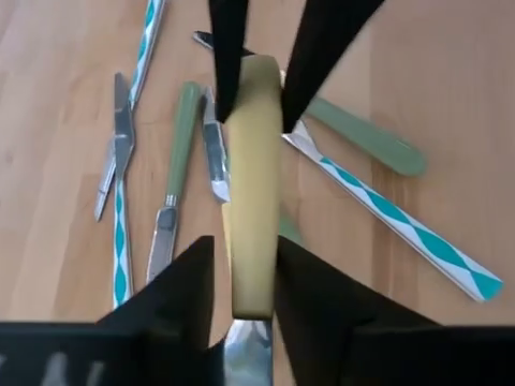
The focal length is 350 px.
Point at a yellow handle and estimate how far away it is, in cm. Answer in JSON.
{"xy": [254, 121], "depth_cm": 10.4}
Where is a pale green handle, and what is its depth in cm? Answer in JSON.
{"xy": [190, 92], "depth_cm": 29.0}
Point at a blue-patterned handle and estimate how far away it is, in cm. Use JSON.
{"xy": [476, 280], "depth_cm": 17.9}
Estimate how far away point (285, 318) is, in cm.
8.9
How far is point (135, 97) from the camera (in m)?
0.313
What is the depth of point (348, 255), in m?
0.213
